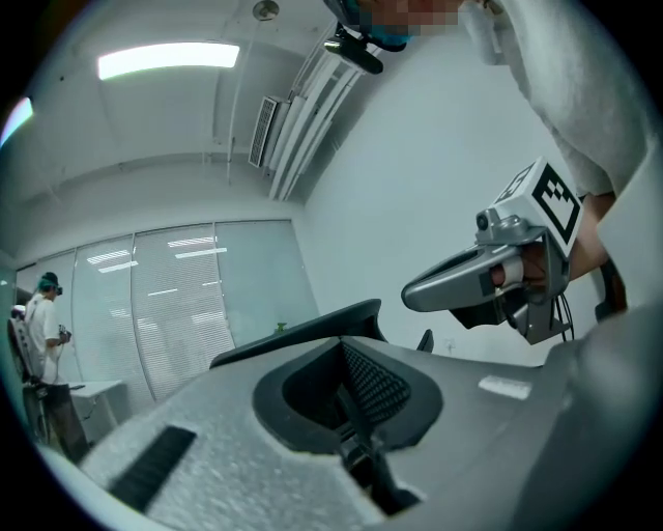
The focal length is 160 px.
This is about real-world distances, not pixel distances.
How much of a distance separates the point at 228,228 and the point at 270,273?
0.900m

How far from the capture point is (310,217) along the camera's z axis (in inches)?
93.96

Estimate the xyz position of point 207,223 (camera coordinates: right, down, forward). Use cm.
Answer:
(-174.6, -58.6, 179.6)

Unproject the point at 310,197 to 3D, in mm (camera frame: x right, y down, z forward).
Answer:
(-359, -1075, 2338)

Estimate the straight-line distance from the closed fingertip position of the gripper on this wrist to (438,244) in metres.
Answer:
1.252

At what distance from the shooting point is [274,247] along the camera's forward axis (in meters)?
2.206

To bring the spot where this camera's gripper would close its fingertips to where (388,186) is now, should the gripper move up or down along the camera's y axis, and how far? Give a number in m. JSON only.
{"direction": "up", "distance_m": 0.789}

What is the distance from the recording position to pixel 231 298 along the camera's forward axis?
1662 mm

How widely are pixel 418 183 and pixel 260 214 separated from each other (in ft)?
7.223

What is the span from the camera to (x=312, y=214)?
7.667 ft

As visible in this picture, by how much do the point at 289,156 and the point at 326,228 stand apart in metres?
1.062

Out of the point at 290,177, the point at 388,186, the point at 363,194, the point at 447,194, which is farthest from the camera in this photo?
the point at 290,177

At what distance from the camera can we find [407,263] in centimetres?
127.4

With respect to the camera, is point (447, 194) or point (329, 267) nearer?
point (447, 194)

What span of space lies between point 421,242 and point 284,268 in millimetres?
1742

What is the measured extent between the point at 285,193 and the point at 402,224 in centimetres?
178.8

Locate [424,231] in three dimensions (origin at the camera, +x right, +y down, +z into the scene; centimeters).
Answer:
(72.8, -26.9, 112.9)

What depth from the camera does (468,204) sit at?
836 millimetres

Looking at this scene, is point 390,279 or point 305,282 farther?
point 305,282

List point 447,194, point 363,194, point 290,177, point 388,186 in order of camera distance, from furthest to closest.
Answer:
point 290,177
point 363,194
point 388,186
point 447,194

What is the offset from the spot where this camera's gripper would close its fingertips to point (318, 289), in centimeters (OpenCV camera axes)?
(-22.6, 31.6, 221.7)

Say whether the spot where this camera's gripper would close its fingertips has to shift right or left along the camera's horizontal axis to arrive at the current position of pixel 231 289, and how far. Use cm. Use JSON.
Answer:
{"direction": "left", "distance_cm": 124.4}

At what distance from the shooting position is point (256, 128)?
131.4 centimetres

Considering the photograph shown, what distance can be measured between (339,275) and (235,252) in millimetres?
1418

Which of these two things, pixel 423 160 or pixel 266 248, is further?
pixel 266 248

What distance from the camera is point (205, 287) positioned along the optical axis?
1.542 metres

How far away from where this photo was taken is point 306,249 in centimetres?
246.7
